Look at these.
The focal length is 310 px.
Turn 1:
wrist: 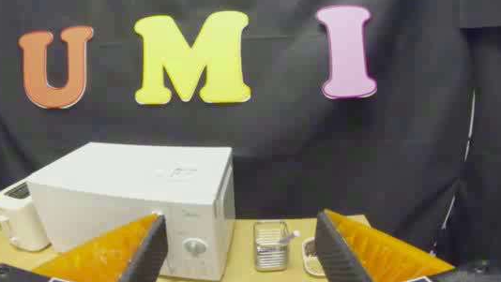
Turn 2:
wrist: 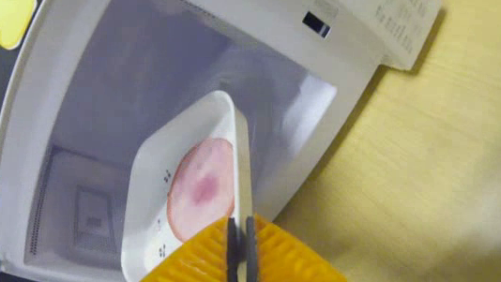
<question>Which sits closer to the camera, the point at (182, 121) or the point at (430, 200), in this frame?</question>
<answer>point at (430, 200)</answer>
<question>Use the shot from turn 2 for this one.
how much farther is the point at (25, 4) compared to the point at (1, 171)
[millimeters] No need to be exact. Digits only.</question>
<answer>229</answer>
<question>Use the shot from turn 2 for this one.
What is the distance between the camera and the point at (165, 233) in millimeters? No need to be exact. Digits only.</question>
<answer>212</answer>
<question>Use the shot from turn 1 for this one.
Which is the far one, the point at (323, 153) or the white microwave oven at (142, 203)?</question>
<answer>point at (323, 153)</answer>
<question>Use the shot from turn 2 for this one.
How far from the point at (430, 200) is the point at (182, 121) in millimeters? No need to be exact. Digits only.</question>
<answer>204</answer>
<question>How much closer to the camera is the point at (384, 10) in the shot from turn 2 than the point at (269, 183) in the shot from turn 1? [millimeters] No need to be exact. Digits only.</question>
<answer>782</answer>
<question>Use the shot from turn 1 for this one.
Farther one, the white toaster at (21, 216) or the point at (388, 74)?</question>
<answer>point at (388, 74)</answer>
